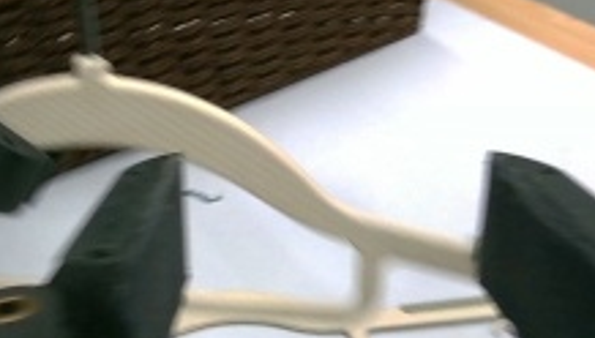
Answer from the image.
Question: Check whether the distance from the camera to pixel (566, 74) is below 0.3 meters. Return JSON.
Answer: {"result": false}

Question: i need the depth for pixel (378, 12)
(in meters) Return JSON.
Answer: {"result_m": 0.45}

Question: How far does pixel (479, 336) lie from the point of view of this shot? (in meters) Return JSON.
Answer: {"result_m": 0.28}

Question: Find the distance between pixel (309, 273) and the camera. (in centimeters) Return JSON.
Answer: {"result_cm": 31}

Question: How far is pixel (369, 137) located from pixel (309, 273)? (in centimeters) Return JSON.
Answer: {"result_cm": 12}

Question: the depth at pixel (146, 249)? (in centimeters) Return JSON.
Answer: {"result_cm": 8}

